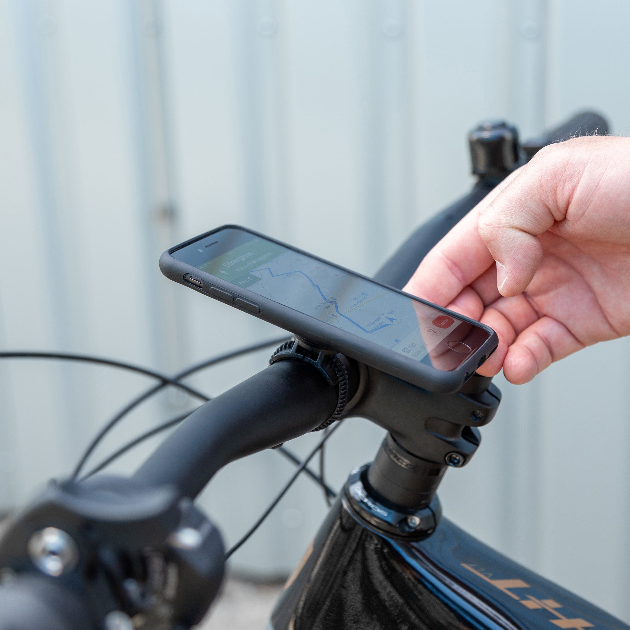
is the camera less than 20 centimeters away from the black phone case No.
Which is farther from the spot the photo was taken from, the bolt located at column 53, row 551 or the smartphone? The smartphone.
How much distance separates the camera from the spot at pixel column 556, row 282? 50.3 centimeters.
